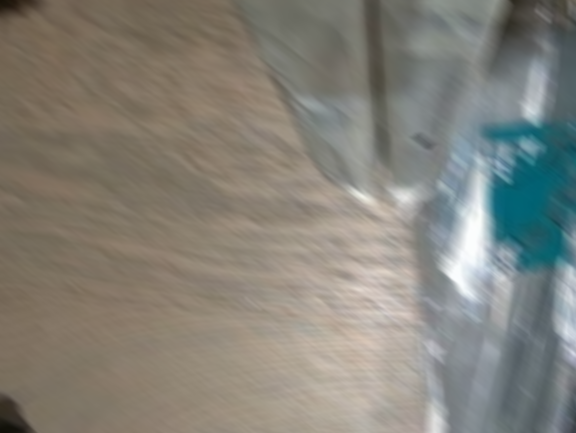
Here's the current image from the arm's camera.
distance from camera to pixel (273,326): 24.2 in
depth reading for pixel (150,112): 24.6 in
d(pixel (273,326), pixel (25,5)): 12.3 in
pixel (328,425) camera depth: 24.0 in
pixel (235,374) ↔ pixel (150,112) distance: 8.2 in
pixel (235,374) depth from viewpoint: 24.5 in
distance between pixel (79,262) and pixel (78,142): 3.6 in
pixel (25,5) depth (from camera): 25.2 in
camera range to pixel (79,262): 25.2 in
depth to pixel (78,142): 25.1 in
